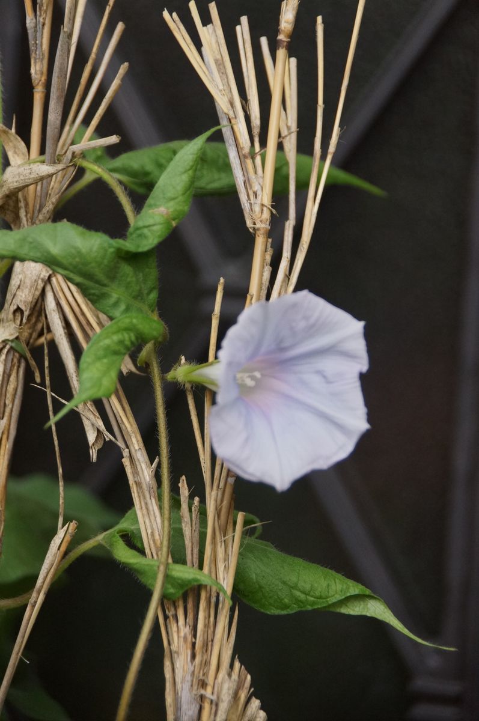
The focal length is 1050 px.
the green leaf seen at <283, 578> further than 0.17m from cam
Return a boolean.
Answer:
True
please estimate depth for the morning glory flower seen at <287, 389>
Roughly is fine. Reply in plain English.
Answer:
I'd estimate 0.37m.
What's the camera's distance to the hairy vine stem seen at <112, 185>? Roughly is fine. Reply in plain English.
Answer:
Looks like 0.40m.
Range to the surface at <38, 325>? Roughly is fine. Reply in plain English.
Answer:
I'd say 0.44m.
